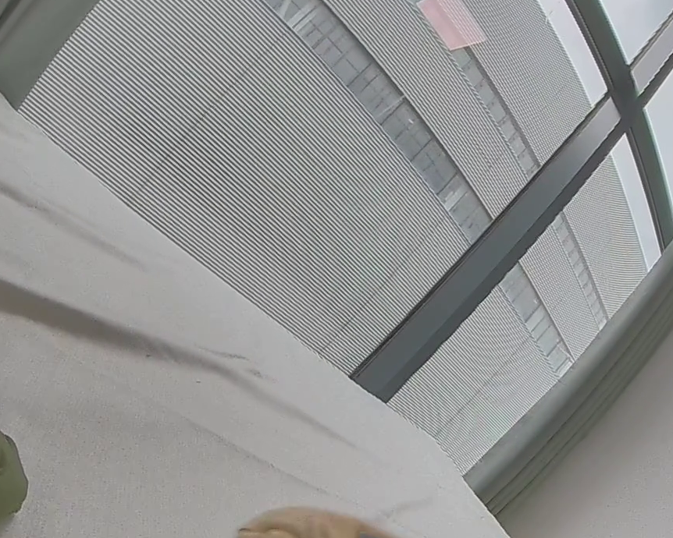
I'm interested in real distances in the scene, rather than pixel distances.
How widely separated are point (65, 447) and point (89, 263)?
28.9 cm

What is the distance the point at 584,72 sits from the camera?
144.6 cm

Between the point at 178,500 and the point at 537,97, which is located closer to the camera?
the point at 178,500

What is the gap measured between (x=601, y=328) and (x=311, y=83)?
165.2 cm

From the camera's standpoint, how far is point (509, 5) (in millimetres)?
1249

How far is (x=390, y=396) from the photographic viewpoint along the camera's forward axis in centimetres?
135.0

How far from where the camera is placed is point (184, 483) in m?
0.264

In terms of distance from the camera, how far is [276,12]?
1031 millimetres

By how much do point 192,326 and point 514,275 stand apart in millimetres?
1246

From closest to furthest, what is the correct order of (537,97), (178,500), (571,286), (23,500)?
(23,500) < (178,500) < (537,97) < (571,286)

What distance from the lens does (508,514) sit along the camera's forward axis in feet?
5.446

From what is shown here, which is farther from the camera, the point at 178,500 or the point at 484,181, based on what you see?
the point at 484,181

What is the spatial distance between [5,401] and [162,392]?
164mm

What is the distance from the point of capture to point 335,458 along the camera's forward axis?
535 millimetres

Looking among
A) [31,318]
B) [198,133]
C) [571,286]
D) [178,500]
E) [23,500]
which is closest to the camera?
[23,500]

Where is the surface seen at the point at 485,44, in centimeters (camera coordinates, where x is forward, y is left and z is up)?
(126.6, -50.0, 77.0)

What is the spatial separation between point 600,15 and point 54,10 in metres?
1.802

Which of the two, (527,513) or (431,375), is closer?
(431,375)

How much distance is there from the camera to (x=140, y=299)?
47.4 cm

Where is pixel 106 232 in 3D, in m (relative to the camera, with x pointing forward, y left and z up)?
(0.583, 0.358, 0.065)

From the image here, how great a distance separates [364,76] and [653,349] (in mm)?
1884

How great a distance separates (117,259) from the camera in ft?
1.724

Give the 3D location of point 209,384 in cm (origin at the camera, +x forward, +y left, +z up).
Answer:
(43.5, 14.5, -13.0)
